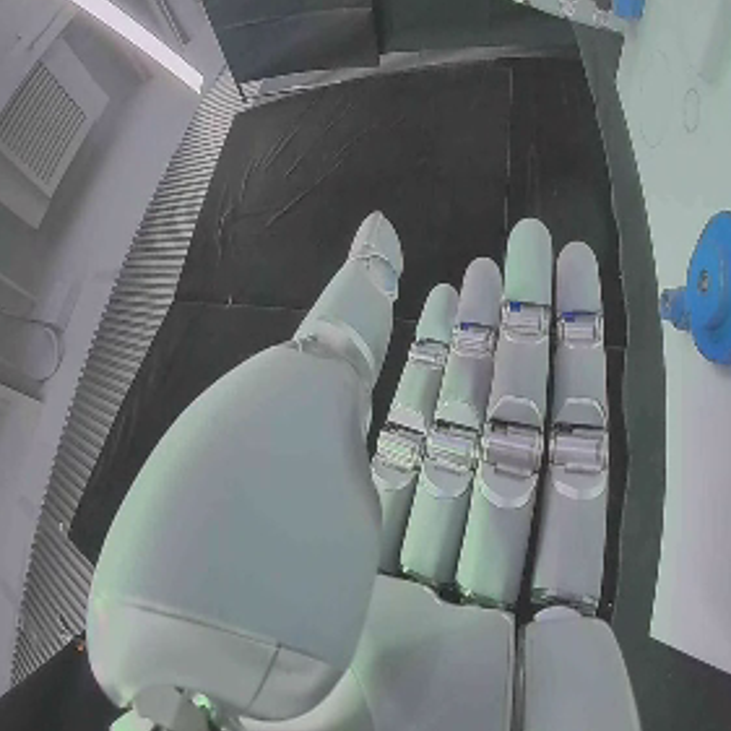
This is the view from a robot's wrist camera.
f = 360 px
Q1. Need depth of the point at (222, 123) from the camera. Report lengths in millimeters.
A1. Approximately 1459mm.

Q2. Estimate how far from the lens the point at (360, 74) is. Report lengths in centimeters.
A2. Roughly 120.0cm.

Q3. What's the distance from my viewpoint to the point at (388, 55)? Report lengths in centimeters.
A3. Close to 119.9cm.

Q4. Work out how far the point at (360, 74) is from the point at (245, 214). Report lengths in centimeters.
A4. approx 63.4cm

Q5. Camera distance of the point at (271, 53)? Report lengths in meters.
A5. It's 1.176m away.

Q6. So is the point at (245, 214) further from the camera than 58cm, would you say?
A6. yes

